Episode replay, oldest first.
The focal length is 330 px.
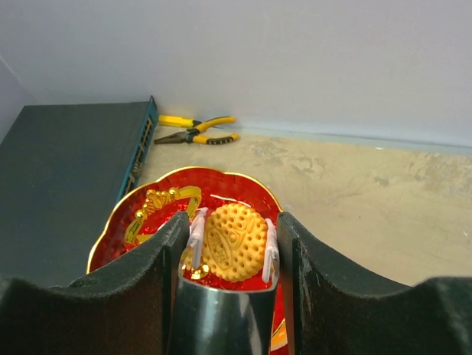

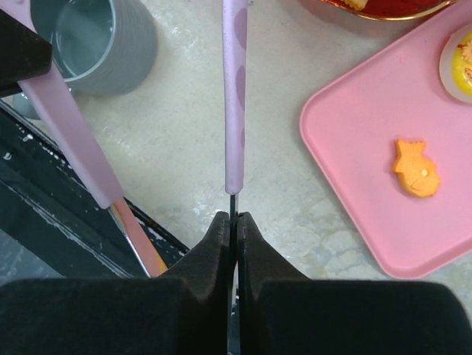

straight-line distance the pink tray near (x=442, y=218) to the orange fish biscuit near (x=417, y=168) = 68 mm
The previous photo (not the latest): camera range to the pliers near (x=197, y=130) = 638 mm
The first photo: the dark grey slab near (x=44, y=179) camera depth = 578 mm
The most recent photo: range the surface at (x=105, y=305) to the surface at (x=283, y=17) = 329 mm
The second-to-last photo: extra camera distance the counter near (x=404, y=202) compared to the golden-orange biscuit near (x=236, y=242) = 385 mm
